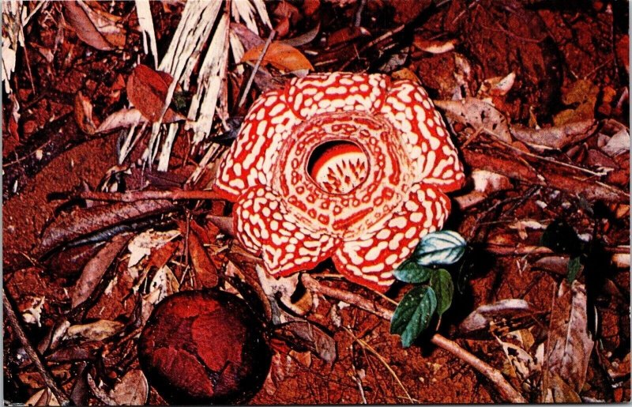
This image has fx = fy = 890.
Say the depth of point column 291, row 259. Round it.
About 1.3 m.
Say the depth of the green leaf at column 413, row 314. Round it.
About 1.3 m.
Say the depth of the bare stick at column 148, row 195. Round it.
About 1.4 m.
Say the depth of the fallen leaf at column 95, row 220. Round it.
About 1.4 m.
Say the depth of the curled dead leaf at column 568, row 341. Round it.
About 1.4 m.
